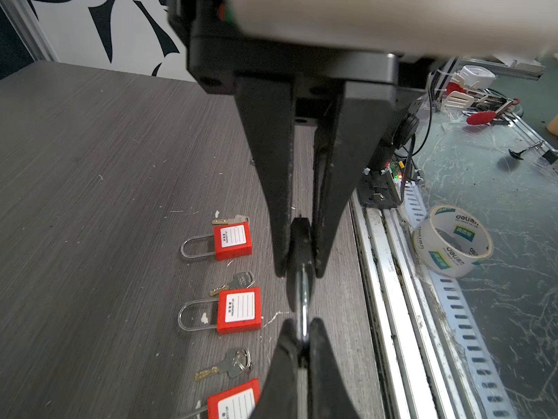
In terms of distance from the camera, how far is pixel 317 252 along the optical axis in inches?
3.99

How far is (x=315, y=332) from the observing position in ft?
0.273

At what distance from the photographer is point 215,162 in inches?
16.75

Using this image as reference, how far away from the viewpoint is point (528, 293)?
30.1cm

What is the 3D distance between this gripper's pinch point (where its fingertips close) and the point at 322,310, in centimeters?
20.5

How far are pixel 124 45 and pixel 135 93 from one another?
17.6cm

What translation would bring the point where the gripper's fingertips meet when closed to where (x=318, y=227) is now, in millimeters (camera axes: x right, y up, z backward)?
(8, 40, -1)

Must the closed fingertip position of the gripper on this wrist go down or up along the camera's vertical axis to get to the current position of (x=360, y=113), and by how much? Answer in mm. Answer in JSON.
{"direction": "up", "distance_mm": 77}

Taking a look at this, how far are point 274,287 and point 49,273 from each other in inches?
10.07

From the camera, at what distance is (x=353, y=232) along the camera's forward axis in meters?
0.374

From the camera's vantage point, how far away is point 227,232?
1.040 feet

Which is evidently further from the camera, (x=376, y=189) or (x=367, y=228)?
(x=376, y=189)

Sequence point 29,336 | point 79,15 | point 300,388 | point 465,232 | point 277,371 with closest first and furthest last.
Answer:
1. point 277,371
2. point 300,388
3. point 29,336
4. point 465,232
5. point 79,15

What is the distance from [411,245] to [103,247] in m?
0.420

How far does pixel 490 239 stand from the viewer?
0.294 metres

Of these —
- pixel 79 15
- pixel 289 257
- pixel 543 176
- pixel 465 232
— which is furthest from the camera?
pixel 79 15

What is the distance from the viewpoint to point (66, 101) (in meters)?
0.504

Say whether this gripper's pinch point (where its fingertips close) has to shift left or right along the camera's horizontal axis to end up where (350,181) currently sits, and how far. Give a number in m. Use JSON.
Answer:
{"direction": "right", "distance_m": 0.019}

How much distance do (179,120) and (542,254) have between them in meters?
0.691

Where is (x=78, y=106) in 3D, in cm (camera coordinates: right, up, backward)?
(-39.3, 19.2, -49.7)

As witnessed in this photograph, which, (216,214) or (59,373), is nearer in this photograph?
(59,373)

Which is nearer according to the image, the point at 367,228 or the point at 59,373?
the point at 59,373

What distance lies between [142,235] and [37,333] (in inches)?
4.81

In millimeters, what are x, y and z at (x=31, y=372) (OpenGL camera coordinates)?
(-222, -137, -241)

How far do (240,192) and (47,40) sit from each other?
662 millimetres

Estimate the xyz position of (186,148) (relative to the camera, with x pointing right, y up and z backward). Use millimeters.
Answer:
(-167, 105, -444)

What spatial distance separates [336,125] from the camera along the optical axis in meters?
0.077
